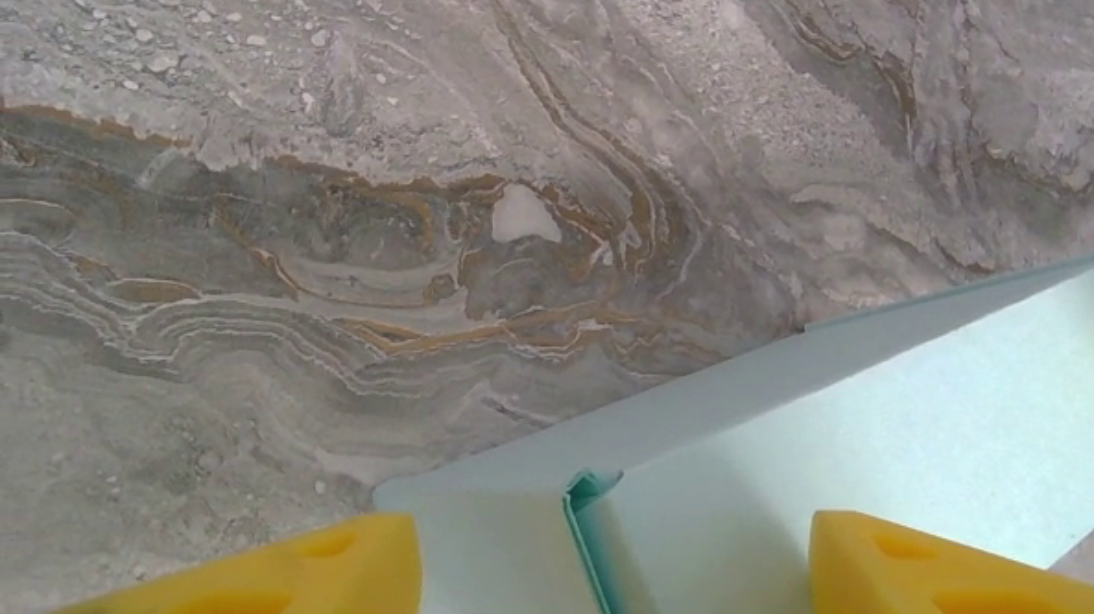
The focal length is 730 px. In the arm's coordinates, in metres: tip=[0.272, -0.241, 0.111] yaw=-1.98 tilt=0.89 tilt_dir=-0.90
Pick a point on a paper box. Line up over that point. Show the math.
Paper box: at (617, 555)
Spot straight below the gripper: (609, 553)
Offset right in the picture ~ -0.003 m
Offset up in the picture ~ 0.000 m
Picture right, in the arm's axes = (cos(yaw), sin(yaw)) = (cos(-1.98), sin(-1.98)) = (-0.398, -0.917)
Picture up, in the arm's axes = (-sin(yaw), cos(yaw)) = (0.917, -0.398)
Move = offset right * picture right + offset up * picture up = -0.003 * (-0.398, -0.917) + 0.000 * (0.917, -0.398) = (0.001, 0.003) m
Goal = tip + move = (0.272, -0.241) + (0.001, 0.003) = (0.273, -0.238) m
Length of the move = sqrt(0.001**2 + 0.003**2) = 0.003 m
Already lined up (within 0.02 m)? 0.003 < 0.02, so yes
